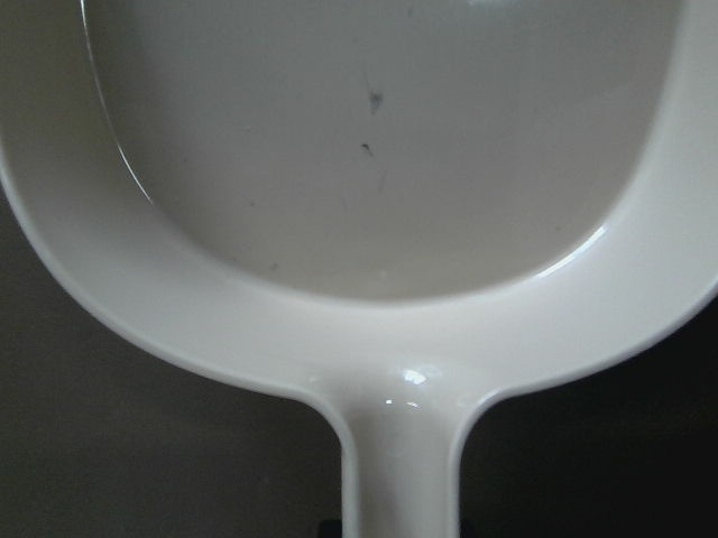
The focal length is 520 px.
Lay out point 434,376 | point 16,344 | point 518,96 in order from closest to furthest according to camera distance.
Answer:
point 434,376, point 518,96, point 16,344

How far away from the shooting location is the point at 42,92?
0.512ft

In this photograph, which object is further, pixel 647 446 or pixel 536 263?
pixel 647 446

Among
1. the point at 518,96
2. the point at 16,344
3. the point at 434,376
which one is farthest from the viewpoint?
the point at 16,344

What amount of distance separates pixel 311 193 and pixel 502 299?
0.245 ft

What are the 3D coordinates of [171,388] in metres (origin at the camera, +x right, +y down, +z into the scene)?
(-0.075, 0.046, 0.207)

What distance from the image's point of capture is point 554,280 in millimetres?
178

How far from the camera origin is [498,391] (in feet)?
0.474

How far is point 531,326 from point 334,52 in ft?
0.355

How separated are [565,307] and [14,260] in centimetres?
20.3

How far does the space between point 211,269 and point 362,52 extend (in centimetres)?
8.8

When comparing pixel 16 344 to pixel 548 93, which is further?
pixel 16 344

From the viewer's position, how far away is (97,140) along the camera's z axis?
6.71 inches

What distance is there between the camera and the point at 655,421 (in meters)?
0.208

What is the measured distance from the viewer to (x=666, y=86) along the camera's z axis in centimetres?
17.2

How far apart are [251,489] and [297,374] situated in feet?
0.303

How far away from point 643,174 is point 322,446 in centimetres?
15.5

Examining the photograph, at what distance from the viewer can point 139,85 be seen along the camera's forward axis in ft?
0.566

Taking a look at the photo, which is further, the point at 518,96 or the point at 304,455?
the point at 304,455

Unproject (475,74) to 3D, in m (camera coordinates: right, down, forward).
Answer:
(0.038, -0.064, 0.170)

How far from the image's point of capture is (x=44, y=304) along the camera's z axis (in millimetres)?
203

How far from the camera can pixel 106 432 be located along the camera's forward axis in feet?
0.685

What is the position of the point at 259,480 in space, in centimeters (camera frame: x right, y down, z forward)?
(-4.1, 8.5, 21.2)
